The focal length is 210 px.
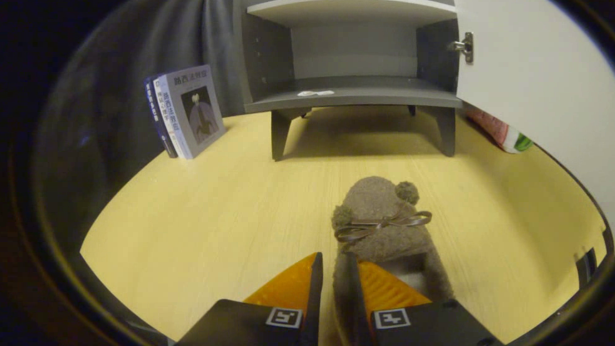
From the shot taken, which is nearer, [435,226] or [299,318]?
[299,318]

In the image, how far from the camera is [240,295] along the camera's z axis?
16.7cm

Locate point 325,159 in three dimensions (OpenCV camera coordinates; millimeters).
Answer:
(32, -29, 370)

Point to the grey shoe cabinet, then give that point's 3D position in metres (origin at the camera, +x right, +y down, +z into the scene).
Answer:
[351,95], at (0.062, -0.135, 0.285)

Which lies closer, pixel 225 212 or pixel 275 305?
pixel 275 305

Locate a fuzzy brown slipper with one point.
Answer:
(383, 217)

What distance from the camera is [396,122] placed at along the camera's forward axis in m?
0.492

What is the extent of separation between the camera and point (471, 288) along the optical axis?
0.119 m

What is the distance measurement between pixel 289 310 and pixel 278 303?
0.60 inches

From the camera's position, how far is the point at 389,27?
0.391 meters

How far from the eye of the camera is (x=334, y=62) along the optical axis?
0.489m

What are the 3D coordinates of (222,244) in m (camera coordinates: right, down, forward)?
(-0.110, 0.101, 0.229)

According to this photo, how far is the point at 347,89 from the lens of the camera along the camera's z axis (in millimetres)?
329

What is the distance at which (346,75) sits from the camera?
0.509 metres

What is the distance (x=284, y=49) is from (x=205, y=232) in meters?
0.470

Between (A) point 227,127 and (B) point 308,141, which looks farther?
(A) point 227,127

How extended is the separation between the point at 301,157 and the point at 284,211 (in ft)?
0.499

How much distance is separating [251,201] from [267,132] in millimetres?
293

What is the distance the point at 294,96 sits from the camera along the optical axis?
31.0 cm
